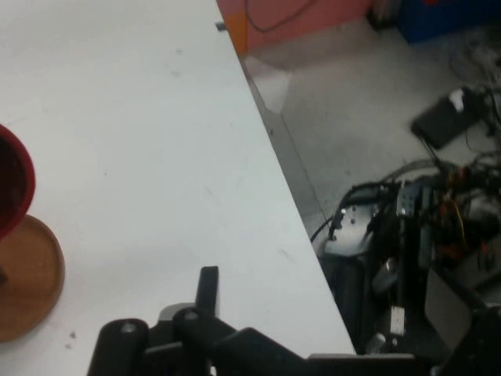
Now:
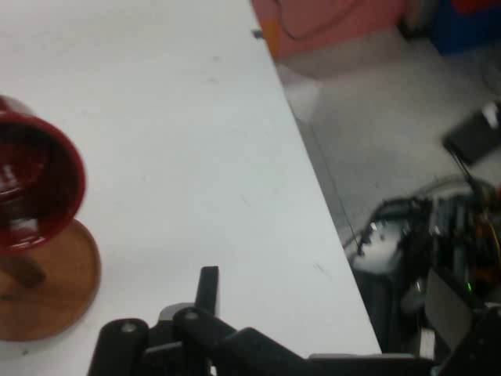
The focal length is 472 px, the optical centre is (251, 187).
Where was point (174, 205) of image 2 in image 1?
[137, 200]
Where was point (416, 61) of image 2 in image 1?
[382, 48]
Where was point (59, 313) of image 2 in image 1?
[23, 314]
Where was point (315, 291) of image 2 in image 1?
[279, 277]
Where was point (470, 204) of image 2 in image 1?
[436, 185]
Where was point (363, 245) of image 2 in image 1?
[335, 230]
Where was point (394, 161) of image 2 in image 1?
[364, 148]
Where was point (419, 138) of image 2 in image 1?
[387, 123]
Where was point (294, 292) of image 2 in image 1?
[259, 280]
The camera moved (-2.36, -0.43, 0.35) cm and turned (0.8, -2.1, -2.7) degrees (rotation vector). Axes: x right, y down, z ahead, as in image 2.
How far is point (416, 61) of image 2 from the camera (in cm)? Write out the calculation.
In image 1: (382, 48)
Lens distortion: small
With the camera's turn undone = (382, 48) rotated by (-0.8, 2.1, 2.7) degrees = (407, 60)
Parallax in x = 407 − 416 = -9 px, too small to triangulate
Depth ≈ 132.5 cm
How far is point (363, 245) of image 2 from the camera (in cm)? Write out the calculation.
In image 1: (335, 230)
Lens distortion: small
With the camera's turn undone = (335, 230) rotated by (-0.8, 2.1, 2.7) degrees = (351, 241)
Parallax in x = 351 − 363 = -12 px
Pixels from centre = 351 − 251 = 100 px
Depth = (focal length × move right − pixels from centre × move ahead) ÷ parallax = (472 × (-2.36) − 100 × 0.35) ÷ (-12) = (-1113.92 − 35) ÷ (-12) = -1148.92 ÷ (-12) = 95.7 cm
